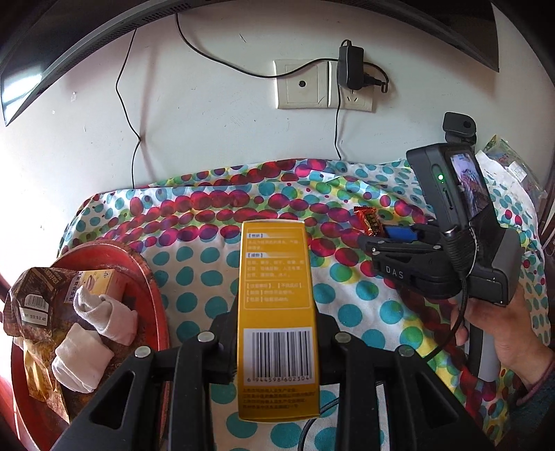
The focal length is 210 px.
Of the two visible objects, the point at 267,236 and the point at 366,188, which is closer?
the point at 267,236

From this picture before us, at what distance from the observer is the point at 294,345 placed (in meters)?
0.073

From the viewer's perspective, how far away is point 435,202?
10.7cm

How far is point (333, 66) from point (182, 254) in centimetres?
35.7

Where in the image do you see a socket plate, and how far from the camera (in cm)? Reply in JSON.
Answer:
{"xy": [322, 86], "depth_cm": 26.8}

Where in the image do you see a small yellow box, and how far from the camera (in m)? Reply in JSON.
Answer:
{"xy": [101, 282], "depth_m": 0.182}

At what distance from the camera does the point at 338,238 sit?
0.838 ft

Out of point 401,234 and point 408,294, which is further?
point 401,234

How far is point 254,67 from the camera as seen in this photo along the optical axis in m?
0.245

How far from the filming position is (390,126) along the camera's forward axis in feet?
1.077

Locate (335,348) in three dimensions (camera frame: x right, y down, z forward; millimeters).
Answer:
(25, 43, 74)

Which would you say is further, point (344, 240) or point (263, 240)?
point (344, 240)

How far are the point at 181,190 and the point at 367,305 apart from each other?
0.981 ft

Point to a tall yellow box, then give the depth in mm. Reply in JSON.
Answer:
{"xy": [275, 278], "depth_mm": 87}

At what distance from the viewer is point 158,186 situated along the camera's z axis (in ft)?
1.108

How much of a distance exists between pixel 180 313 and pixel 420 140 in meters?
0.533

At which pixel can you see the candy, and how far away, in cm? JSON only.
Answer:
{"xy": [370, 221], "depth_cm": 24.7}

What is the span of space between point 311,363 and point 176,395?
0.160 feet

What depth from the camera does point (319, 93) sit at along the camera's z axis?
0.912ft

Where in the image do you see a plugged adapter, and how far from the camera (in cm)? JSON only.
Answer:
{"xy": [350, 67], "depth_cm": 21.1}

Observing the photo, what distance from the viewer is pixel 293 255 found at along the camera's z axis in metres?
0.092

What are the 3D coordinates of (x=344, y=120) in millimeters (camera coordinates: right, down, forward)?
(126, -210, 321)

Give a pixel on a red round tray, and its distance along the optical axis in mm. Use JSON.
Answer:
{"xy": [152, 278], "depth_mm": 177}
